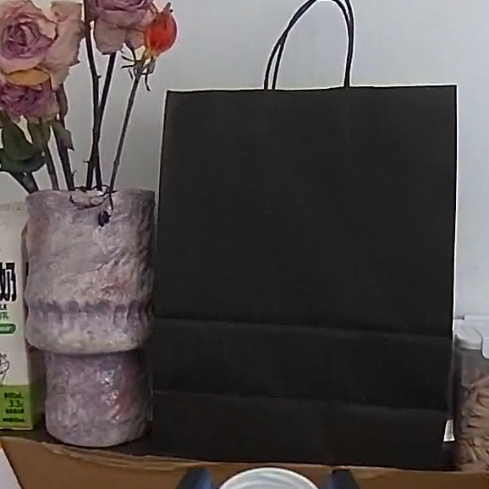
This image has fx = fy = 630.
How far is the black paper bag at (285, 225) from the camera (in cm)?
53.4
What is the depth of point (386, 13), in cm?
56.7
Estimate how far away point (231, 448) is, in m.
0.55
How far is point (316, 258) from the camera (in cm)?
51.8
